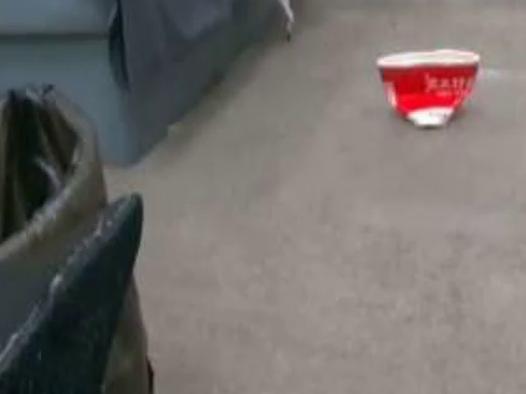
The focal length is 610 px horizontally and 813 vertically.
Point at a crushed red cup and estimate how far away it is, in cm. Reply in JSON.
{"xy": [425, 85], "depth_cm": 96.1}
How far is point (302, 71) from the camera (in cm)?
118.2
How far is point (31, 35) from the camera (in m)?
0.908
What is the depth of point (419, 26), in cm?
131.3
